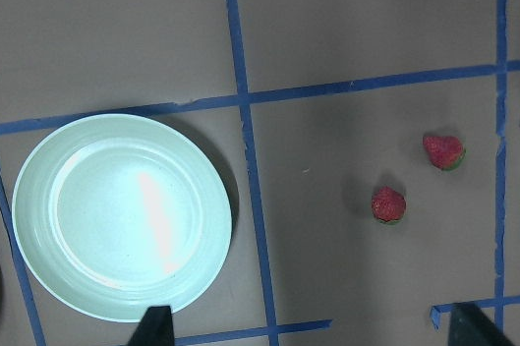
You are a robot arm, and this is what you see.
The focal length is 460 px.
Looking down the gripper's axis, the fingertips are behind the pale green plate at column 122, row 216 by 27.5 cm.
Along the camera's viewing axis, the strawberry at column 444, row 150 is 41.2 cm out.
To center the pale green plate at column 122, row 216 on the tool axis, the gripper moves 16.5 cm to the left and 3.0 cm down.
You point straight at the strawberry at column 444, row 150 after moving 13.3 cm to the right and 3.4 cm up.
